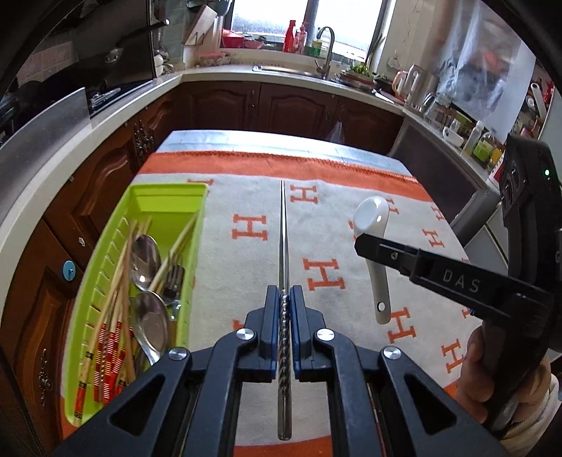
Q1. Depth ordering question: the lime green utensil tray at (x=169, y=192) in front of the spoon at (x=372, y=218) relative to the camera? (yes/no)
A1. No

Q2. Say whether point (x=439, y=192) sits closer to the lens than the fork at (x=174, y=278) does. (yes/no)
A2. No

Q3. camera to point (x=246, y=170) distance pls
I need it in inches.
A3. About 14.7 in

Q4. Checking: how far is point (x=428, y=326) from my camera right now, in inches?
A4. About 8.9 in

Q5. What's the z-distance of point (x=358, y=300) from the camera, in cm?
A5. About 24.0 cm

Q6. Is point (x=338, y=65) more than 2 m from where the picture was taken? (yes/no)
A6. No

